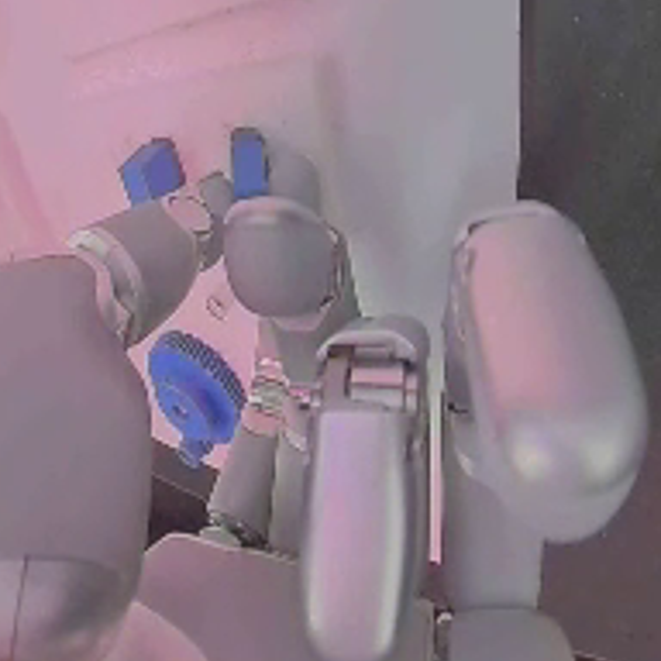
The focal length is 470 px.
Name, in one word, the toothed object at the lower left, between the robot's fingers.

Gear

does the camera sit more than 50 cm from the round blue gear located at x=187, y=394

No.

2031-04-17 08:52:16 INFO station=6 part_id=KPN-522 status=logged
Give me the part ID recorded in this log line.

KPN-522

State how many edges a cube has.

12 edges

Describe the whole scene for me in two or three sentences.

A grey robotic hand with several jointed, rounded fingers fills much of the view over a pale, pinkish surface. A few blue plastic items are visible between and beyond the fingers. A dark area runs down the right side.

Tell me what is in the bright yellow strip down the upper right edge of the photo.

That strip is dark grey, not yellow.

